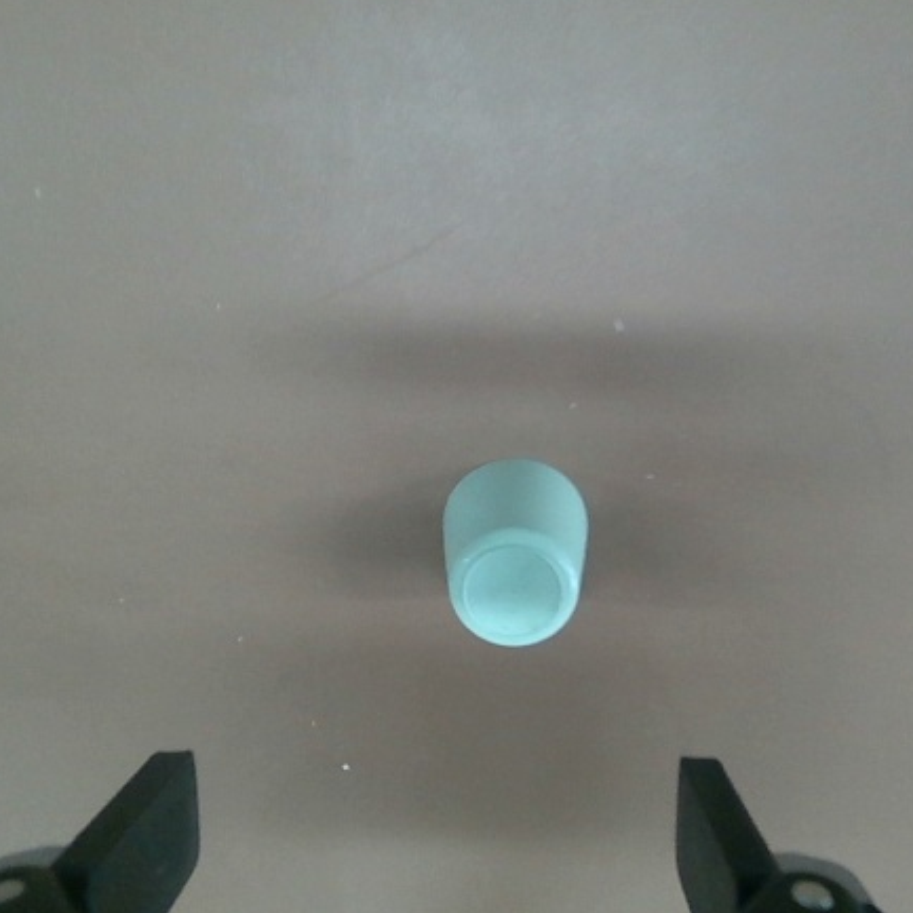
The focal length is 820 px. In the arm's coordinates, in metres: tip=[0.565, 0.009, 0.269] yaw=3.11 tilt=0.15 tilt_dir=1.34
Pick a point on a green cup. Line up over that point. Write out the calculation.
Green cup: pixel (515, 551)
Spot straight below the gripper: (490, 459)
Gap right in the image ≈ 0.013 m
Gap up in the image ≈ -0.019 m
Image right, in the arm's axes = (cos(yaw), sin(yaw)) = (cos(3.11), sin(3.11)) = (-1.000, 0.032)
Image up, in the arm's axes = (-sin(yaw), cos(yaw)) = (-0.032, -1.000)
Move = gap right × image right + gap up × image up = 0.013 × (-1.000, 0.032) + (-0.019) × (-0.032, -1.000) = (-0.012, 0.019) m
Goal = tip + move = (0.565, 0.009) + (-0.012, 0.019) = (0.553, 0.028) m
Length of the move = √((-0.012)² + 0.019²) = 0.022 m
Lined up to begin with (within 0.02 m)? 0.022 ≥ 0.02, so no
